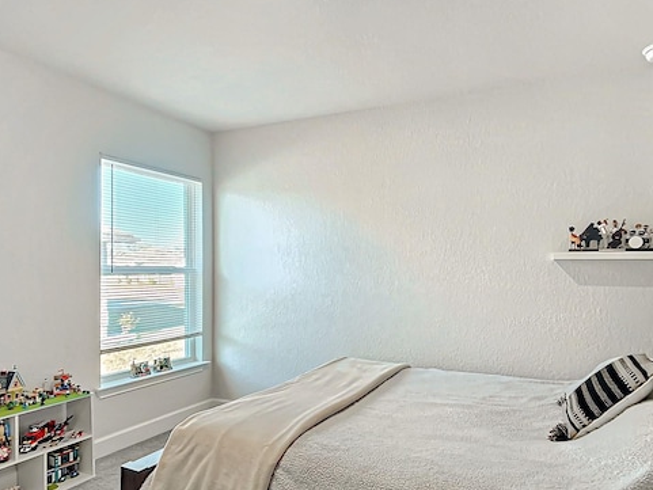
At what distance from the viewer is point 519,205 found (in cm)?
306

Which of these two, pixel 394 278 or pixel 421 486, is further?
pixel 394 278

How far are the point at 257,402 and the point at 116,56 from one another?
214 cm

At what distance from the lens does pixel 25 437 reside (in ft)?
8.75

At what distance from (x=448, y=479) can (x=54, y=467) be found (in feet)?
8.08

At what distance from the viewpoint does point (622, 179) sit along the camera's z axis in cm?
278

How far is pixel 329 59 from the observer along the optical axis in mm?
2766

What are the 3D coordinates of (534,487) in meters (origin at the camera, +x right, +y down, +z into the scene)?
(0.63, 0.74, 1.31)

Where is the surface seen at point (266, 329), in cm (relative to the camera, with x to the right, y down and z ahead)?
(-51, 73, 398)

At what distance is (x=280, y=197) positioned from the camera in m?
3.98

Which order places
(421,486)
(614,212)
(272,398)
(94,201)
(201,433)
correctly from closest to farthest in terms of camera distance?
(421,486), (201,433), (272,398), (614,212), (94,201)

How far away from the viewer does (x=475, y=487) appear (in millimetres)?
1358

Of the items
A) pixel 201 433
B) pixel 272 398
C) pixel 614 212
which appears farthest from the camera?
pixel 614 212

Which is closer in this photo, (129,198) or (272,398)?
(272,398)

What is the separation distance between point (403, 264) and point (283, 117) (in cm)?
156

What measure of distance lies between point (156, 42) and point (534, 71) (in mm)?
2224

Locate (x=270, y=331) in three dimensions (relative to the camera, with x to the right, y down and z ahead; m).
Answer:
(-0.47, 0.75, 3.95)

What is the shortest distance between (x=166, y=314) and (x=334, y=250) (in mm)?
1490

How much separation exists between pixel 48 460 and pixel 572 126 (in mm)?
3806

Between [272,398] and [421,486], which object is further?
[272,398]

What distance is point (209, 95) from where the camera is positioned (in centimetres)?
341

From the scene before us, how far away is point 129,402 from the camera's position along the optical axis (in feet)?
11.3

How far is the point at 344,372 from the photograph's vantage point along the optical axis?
8.89 feet
